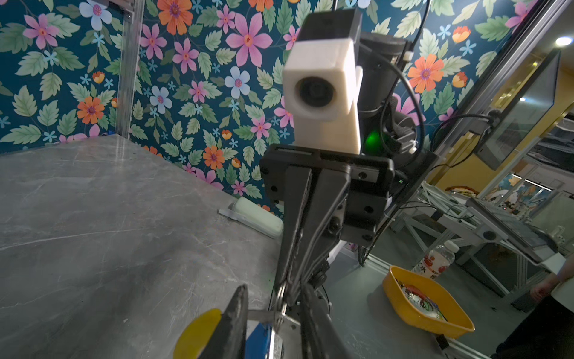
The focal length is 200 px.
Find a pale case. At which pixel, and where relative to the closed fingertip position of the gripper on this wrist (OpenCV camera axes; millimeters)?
(258, 214), offset (-55, 48, 549)

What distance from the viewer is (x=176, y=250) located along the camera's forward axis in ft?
1.526

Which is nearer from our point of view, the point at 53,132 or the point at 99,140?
the point at 53,132

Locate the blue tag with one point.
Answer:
[261, 339]

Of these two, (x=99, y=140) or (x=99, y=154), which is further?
(x=99, y=140)

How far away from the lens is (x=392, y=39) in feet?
0.548

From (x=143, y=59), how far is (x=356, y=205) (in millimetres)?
843

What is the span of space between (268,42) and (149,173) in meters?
0.527

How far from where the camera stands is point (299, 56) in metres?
0.096

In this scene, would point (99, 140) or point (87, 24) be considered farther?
point (99, 140)

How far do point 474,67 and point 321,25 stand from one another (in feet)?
2.257

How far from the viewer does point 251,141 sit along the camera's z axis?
2.367 feet

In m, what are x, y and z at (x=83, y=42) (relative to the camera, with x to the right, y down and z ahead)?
(-0.532, -0.363, 0.556)

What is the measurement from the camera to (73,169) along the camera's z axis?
0.526 metres

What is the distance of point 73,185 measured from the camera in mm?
488

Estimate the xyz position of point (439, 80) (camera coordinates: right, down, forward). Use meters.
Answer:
(0.453, -0.258, 0.550)

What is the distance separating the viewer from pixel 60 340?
280mm

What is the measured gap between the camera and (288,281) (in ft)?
0.363

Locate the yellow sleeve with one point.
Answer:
[199, 336]

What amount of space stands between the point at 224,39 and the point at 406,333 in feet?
3.140
